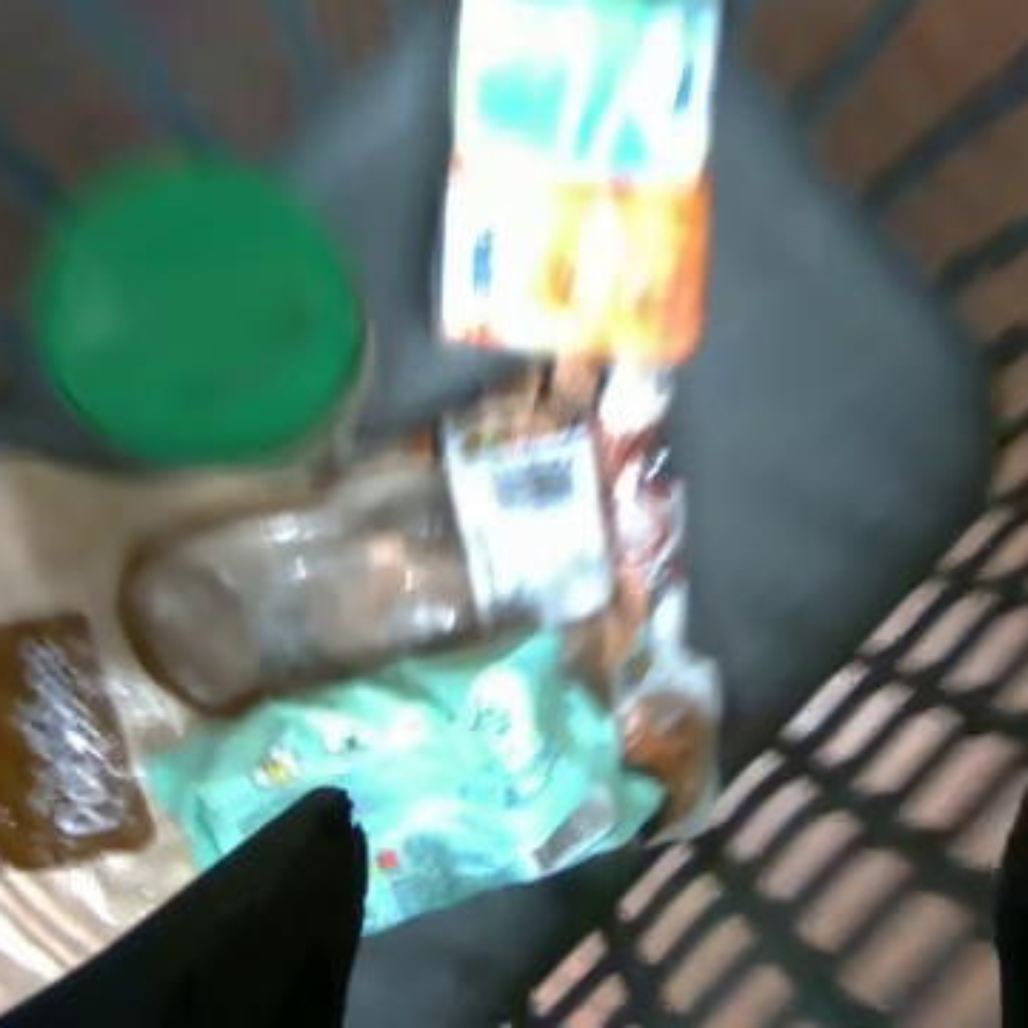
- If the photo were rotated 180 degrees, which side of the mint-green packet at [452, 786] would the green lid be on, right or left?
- right
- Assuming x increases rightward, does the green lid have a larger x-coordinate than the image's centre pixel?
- no
